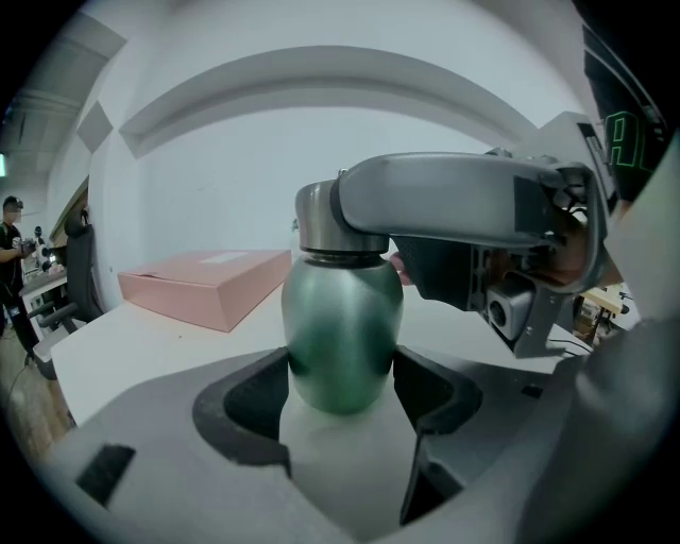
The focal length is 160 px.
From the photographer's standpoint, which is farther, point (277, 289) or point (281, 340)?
point (277, 289)

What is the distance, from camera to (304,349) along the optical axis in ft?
0.227

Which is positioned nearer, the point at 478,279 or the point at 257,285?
the point at 478,279

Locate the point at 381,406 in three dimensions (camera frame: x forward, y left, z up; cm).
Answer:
(8.8, -2.8, -9.2)

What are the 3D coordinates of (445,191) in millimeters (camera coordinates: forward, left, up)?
(34, -27, 20)

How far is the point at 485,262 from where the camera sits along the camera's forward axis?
93mm

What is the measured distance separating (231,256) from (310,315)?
28.4cm

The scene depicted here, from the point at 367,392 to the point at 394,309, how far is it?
1.99 inches

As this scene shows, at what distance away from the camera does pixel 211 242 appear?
21.17 inches

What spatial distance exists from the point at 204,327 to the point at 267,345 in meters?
0.095

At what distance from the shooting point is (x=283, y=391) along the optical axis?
7.1 centimetres

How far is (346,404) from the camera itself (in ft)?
0.243

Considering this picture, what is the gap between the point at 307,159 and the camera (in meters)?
0.475

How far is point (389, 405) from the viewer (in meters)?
0.088

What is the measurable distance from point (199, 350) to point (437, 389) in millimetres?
202

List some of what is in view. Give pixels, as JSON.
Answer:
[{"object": "black sleeve", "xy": [627, 143]}]

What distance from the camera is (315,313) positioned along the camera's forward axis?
6.3 centimetres

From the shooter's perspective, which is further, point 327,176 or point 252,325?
point 327,176
